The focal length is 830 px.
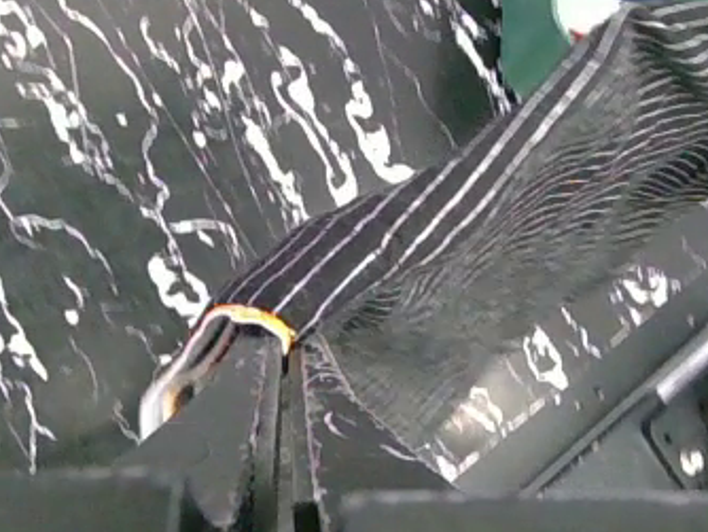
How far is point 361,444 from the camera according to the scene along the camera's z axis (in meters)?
0.090

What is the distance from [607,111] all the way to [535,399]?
1.177ft

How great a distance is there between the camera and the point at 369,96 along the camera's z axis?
1.855 ft

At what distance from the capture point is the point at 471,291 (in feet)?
0.715

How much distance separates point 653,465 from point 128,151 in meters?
0.397

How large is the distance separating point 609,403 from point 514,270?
0.386 m

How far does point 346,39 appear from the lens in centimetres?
57.2

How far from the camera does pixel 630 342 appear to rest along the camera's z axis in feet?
1.944

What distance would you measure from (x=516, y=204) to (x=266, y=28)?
37.8 centimetres

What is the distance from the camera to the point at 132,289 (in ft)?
1.526

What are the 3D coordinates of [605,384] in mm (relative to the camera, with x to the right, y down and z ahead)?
(169, 80, 576)

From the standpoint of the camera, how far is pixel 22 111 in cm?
46.9

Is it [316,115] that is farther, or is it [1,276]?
[316,115]

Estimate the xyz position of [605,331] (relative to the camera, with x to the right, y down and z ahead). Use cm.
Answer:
(17.2, 4.5, 58.4)

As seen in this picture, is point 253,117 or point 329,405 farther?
point 253,117

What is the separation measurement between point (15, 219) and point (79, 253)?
0.040 metres

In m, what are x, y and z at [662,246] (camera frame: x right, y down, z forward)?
(0.228, -0.015, 0.628)

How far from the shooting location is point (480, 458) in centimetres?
8.5

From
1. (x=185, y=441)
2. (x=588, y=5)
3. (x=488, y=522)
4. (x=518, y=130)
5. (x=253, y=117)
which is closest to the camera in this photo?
(x=488, y=522)

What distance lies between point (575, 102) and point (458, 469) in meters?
0.150

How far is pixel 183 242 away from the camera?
19.07 inches

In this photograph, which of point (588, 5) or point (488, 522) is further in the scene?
point (588, 5)

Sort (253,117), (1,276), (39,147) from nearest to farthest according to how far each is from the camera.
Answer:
(1,276) < (39,147) < (253,117)
